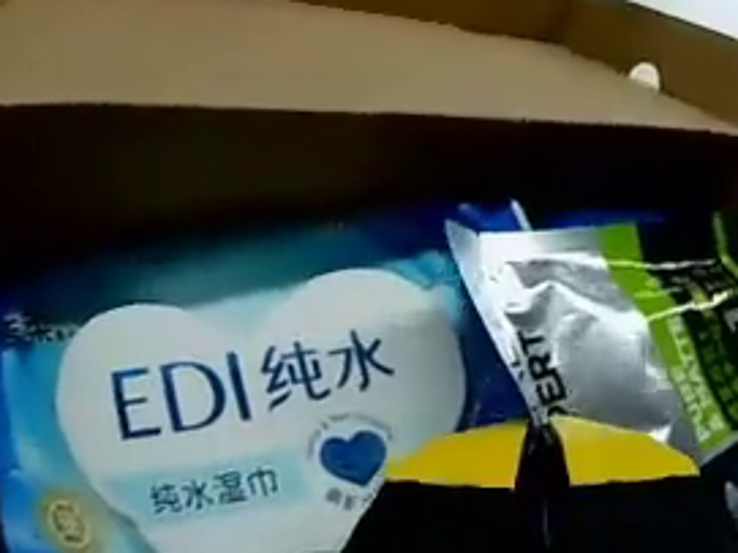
**Question:** Check whether the distance from the camera to point (x=605, y=132) is below 100 mm. Write 1 for yes and 0 for no.
**Answer:** 0

**Question:** Check whether the distance from the camera to point (x=679, y=260) is below 400 mm. Write 1 for yes and 0 for no.
**Answer:** 1

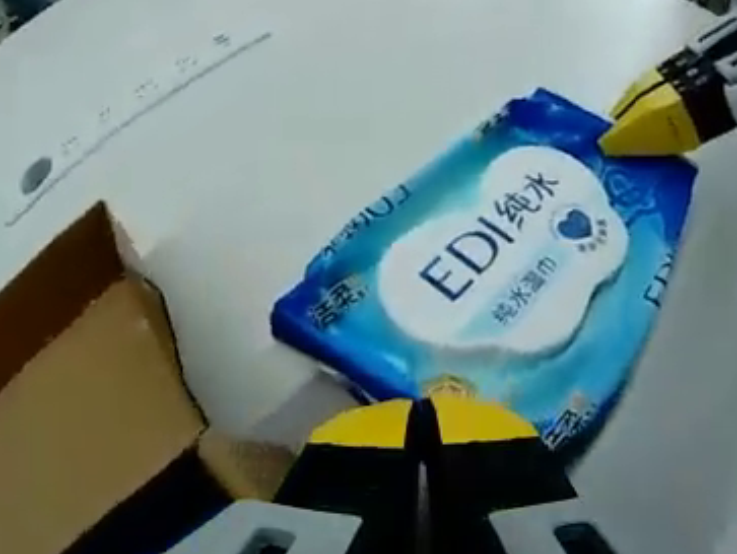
**Question:** Check whether the distance from the camera to point (x=467, y=311) is below 60 mm. Write 1 for yes and 0 for no.
**Answer:** 0

**Question:** Check whether the distance from the camera to point (x=309, y=132) is below 180 mm. Write 1 for yes and 0 for no.
**Answer:** 0

